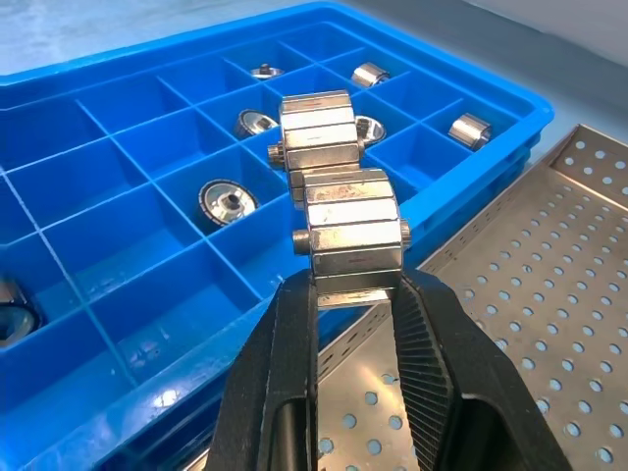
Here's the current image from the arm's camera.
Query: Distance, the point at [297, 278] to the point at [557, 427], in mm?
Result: The vector from the point at [297, 278] to the point at [557, 427] has a length of 173 mm.
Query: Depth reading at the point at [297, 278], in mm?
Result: The point at [297, 278] lies at roughly 93 mm from the camera.
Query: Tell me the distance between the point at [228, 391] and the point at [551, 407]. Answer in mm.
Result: The Euclidean distance from the point at [228, 391] to the point at [551, 407] measures 194 mm.
